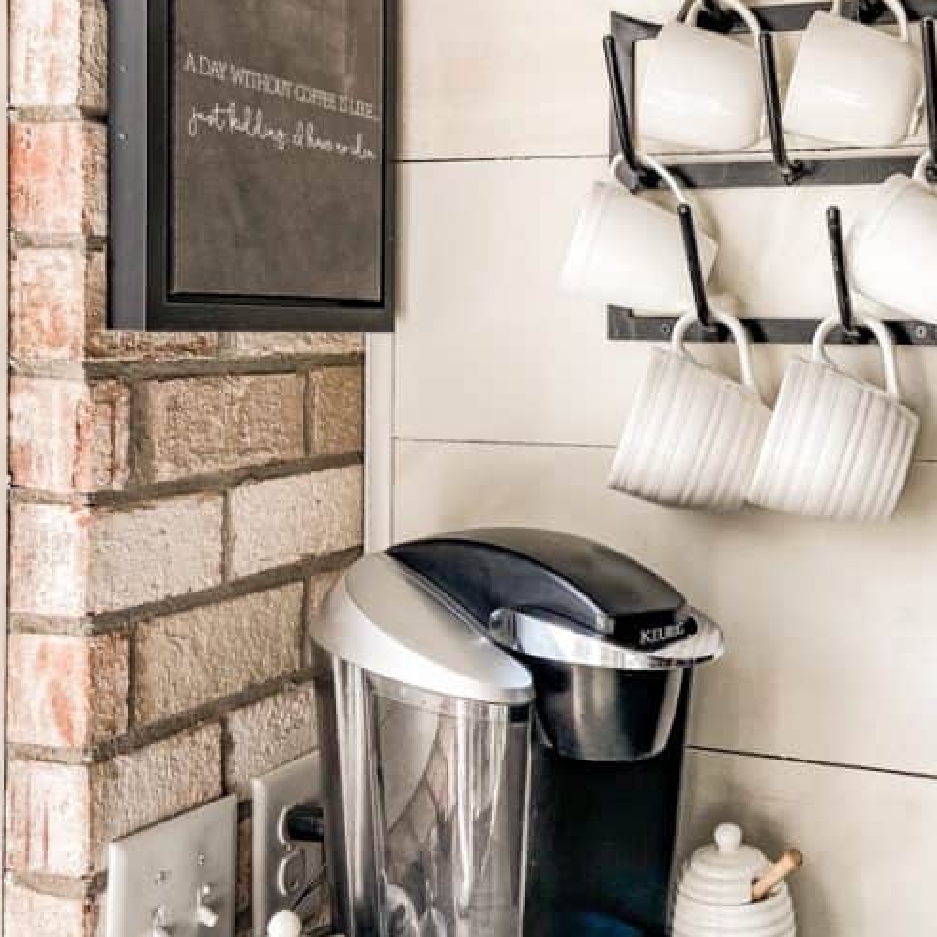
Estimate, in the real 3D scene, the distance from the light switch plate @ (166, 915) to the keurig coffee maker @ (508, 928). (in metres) 0.21 metres
